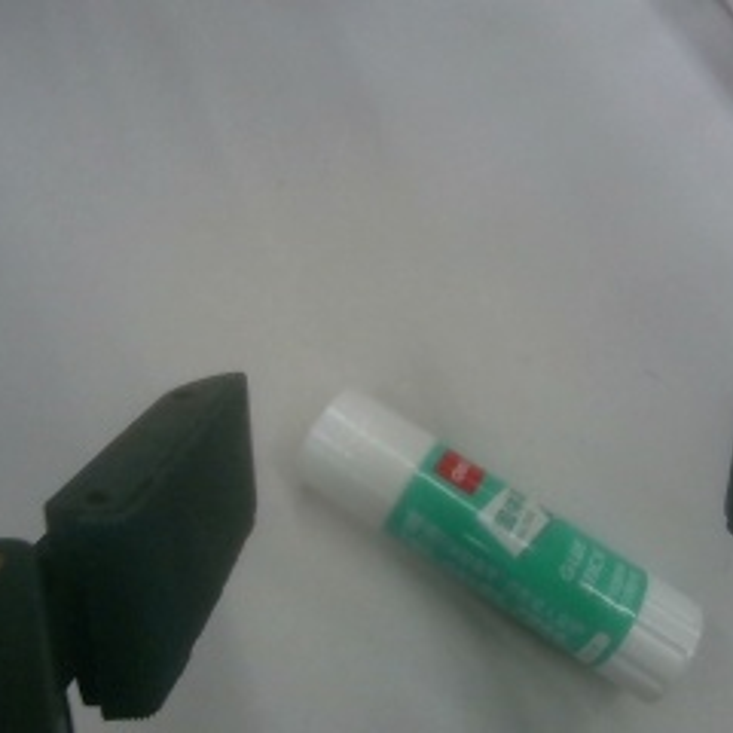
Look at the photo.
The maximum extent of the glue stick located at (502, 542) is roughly 9.5 cm.
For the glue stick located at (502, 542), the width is 2.4 cm.
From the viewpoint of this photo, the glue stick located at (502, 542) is 14.4 cm away.
